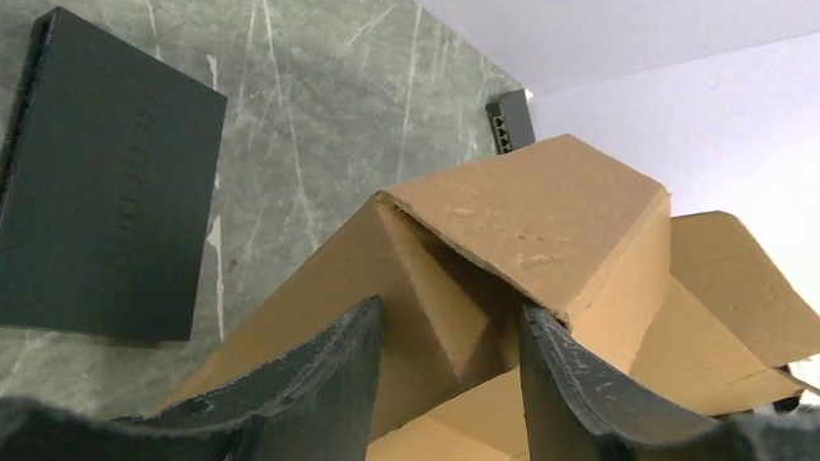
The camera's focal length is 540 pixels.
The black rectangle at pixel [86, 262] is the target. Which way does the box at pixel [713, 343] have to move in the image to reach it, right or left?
Left.
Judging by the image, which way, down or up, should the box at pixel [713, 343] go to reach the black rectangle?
Up.
